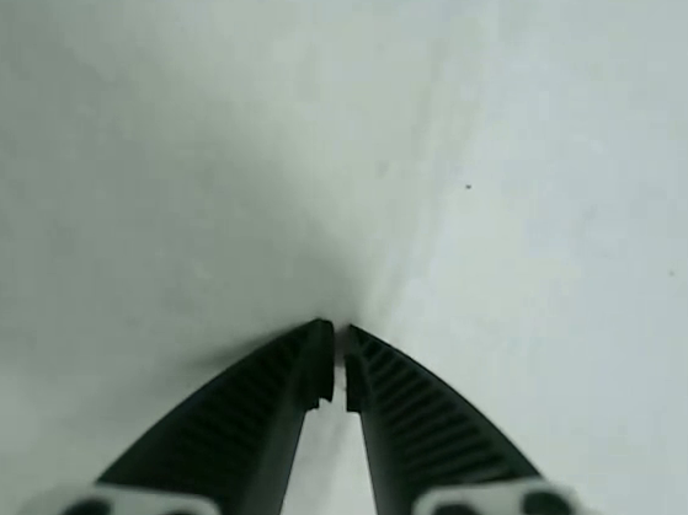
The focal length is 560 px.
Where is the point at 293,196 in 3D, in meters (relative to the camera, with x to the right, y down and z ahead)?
(-0.012, -0.014, 0.129)

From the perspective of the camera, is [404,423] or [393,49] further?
[393,49]

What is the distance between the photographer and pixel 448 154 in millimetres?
134

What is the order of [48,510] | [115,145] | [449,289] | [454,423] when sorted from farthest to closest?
[449,289], [115,145], [454,423], [48,510]

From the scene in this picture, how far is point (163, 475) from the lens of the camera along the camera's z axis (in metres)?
0.085

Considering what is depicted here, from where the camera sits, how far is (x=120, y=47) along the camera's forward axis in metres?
0.113

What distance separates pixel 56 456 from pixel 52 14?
10.0 cm

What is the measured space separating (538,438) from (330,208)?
9.7 cm

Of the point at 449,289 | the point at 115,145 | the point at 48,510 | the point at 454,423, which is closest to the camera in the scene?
the point at 48,510

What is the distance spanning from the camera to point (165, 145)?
0.393 feet

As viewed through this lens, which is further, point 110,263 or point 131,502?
point 110,263

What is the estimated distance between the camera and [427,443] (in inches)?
3.62

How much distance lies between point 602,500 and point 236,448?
0.143m

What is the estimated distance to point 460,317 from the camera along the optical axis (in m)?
0.149

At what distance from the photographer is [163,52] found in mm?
115

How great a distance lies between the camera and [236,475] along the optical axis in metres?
0.086

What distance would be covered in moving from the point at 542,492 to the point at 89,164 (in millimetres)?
104

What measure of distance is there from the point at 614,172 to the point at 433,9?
6.5cm

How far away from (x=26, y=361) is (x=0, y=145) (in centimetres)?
4.8

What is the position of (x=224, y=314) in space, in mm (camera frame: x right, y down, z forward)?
(-29, 14, 134)

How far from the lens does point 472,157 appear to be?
0.446 ft

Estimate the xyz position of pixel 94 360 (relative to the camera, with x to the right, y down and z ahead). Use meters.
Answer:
(-0.058, 0.024, 0.131)

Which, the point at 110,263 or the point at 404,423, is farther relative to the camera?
the point at 110,263
